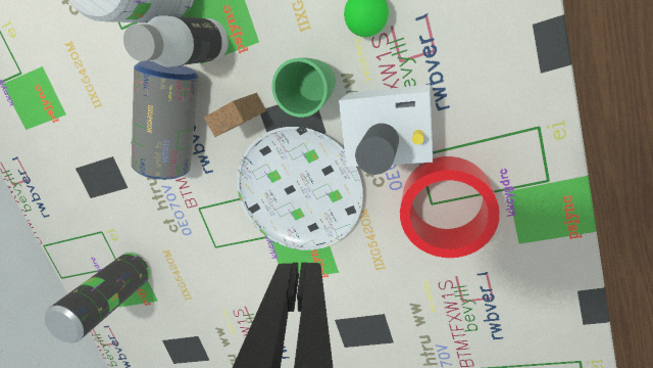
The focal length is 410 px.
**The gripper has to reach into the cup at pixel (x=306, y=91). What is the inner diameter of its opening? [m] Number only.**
0.05

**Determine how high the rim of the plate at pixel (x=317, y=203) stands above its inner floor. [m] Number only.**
0.01

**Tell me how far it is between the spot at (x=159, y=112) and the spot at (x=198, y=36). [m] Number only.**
0.09

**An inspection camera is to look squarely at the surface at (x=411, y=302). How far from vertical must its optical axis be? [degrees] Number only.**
0

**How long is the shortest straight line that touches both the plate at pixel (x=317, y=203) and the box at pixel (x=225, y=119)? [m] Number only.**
0.02

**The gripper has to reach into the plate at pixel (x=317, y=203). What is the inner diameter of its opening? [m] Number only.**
0.15

